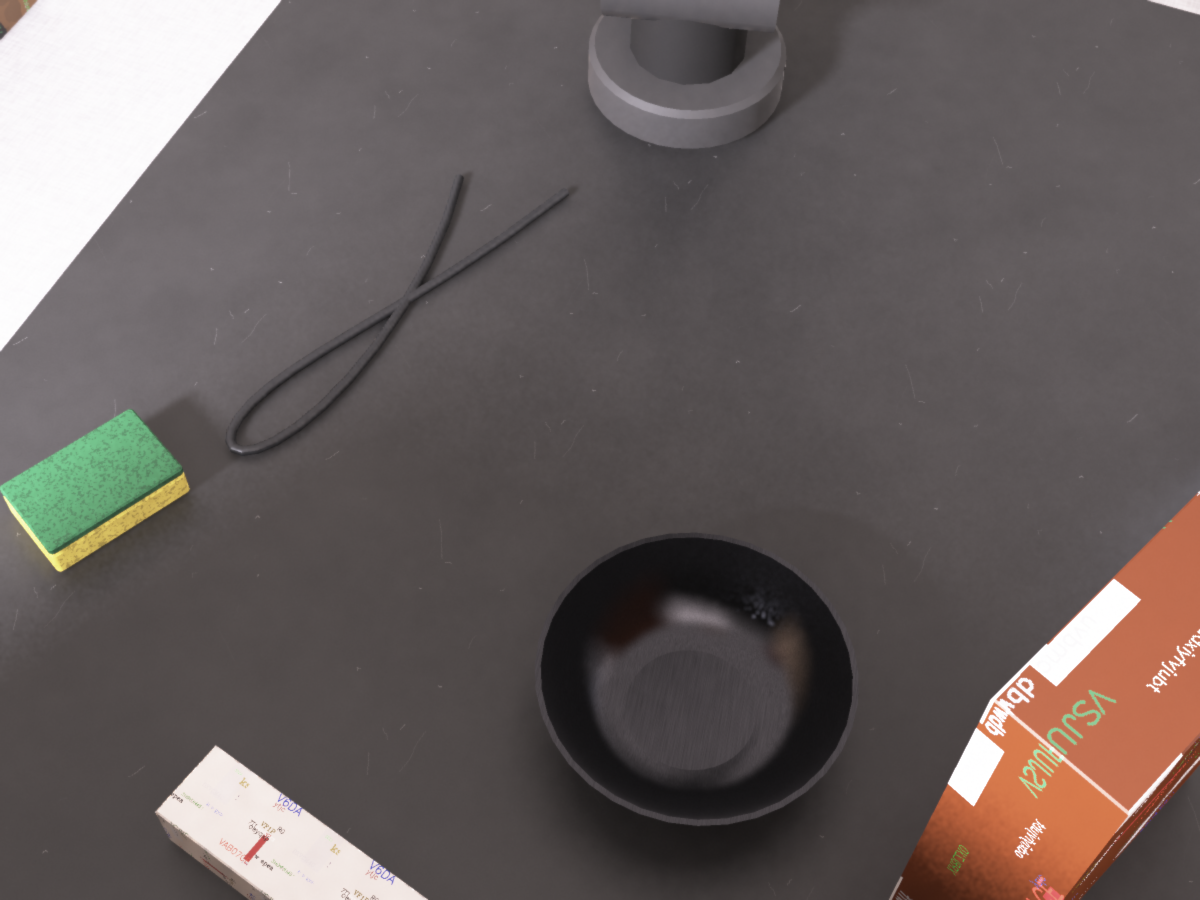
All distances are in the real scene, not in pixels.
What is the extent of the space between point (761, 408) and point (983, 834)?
0.405m

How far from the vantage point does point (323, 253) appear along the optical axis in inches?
40.33

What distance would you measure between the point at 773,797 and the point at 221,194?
1.782 ft

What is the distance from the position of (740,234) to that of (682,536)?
0.269m

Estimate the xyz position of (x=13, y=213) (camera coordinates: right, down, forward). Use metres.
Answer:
(-0.788, -0.318, 2.154)

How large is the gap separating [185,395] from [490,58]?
0.344m

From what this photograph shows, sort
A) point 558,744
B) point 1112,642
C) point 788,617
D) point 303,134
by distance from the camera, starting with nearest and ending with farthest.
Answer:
point 1112,642 < point 558,744 < point 788,617 < point 303,134

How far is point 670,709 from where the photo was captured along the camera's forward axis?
33.27 inches

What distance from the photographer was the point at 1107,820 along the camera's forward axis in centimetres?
52.5

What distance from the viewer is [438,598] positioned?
0.884m

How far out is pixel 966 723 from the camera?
849 millimetres

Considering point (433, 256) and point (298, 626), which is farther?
point (433, 256)

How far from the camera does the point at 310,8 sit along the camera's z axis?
115.6 cm

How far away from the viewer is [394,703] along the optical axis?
2.782 ft

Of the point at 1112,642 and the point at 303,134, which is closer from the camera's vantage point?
the point at 1112,642

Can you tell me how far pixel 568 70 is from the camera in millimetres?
1126

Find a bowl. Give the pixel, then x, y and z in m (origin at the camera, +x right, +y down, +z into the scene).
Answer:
(696,679), at (0.051, 0.122, 0.855)

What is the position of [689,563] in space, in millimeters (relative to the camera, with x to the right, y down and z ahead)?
(48, 61, 862)
